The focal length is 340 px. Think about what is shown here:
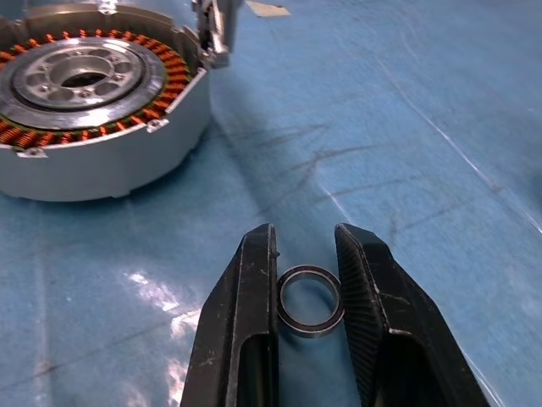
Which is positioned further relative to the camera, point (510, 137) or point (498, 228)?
point (510, 137)

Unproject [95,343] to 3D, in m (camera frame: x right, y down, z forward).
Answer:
(-0.049, 0.041, 0.095)

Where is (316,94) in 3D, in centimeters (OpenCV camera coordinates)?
(2.7, -5.8, 17.8)

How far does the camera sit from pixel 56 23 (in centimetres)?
14.0

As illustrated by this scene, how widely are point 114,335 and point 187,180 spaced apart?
0.203 feet

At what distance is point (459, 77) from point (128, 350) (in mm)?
226

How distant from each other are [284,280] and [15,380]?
0.077 metres

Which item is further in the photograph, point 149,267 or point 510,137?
point 510,137

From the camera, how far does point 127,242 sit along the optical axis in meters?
0.116

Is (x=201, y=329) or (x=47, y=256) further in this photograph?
(x=47, y=256)

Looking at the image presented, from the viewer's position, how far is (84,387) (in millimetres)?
88

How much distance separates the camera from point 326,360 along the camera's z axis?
94mm

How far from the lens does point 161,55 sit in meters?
0.137

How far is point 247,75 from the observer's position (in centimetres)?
18.4

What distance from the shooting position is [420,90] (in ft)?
0.623

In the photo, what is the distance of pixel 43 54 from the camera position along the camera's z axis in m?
0.128

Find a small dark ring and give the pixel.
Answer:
(311, 300)

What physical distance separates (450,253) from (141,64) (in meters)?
0.139
